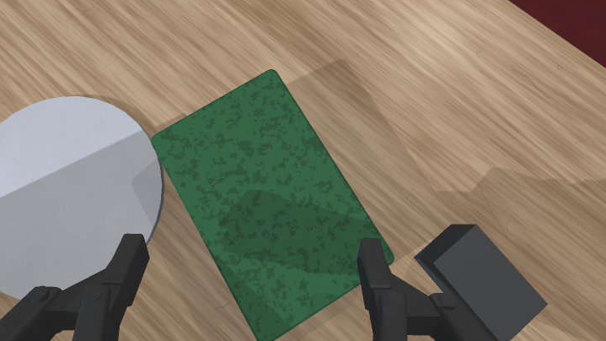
**Looking at the image, is the surface at (380, 117) situated on the gripper's left or right? Format: JSON**
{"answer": "right"}

**Which direction, left or right, aligns the end effector with the coaster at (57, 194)? Format: JSON**
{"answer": "left"}

**Follow the gripper's pointing line: does it get within 5 cm of the block at (481, 280)? Format: JSON**
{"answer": false}

**Is the sponge at (268, 204) beyond where the jaws end up after a 4 cm advance along their pointing direction? Format: JSON**
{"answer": false}

**If the end effector travels 3 cm straight along where it's pointed, does it stop short of the coaster? Format: JSON**
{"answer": true}

**Looking at the image, does the surface at (509, 251) sit to the right of the end effector? Format: JSON**
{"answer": true}

**Estimate how much forward motion is left before the fingertips draw level with the surface at (509, 251). Measure in cm. Format: JSON**
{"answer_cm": 3}

